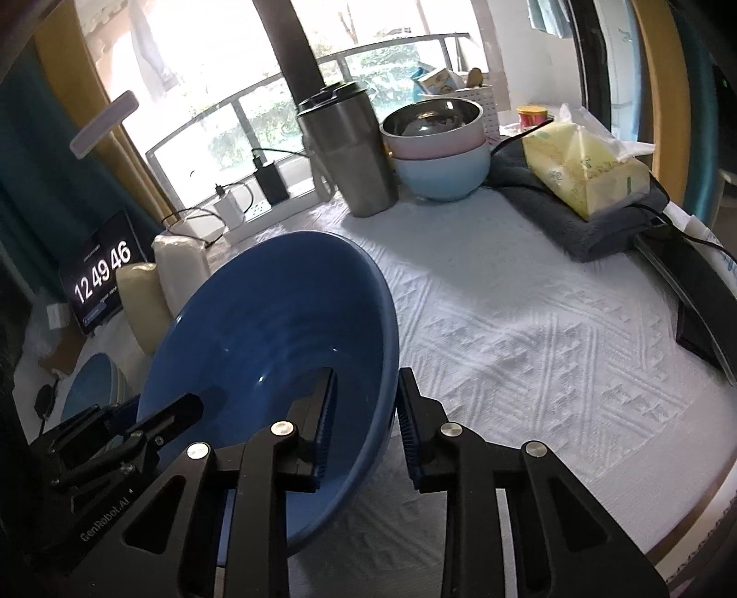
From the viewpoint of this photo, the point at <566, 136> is 7.5 in away.
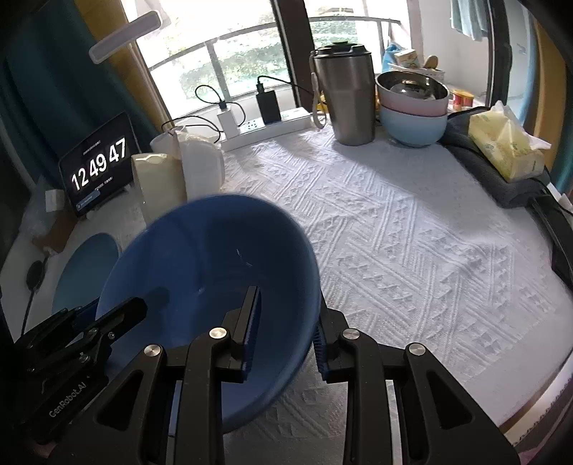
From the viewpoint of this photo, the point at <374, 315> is 6.3 in away.
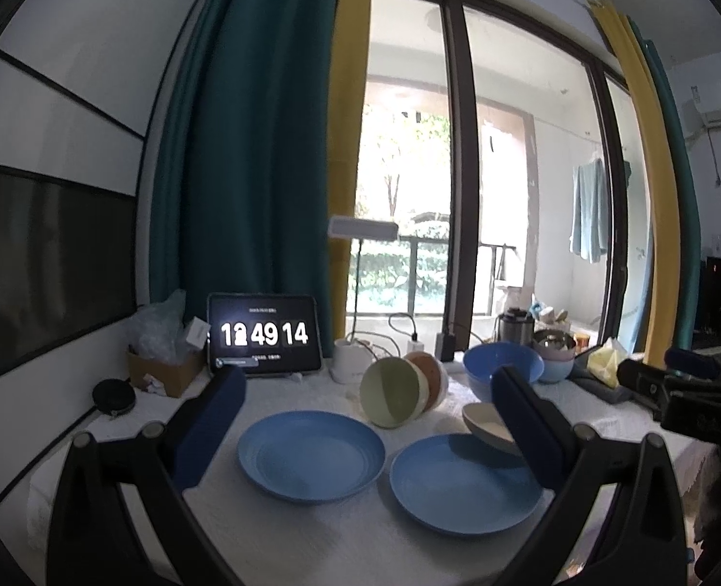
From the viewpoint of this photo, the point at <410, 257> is 90.9 in away.
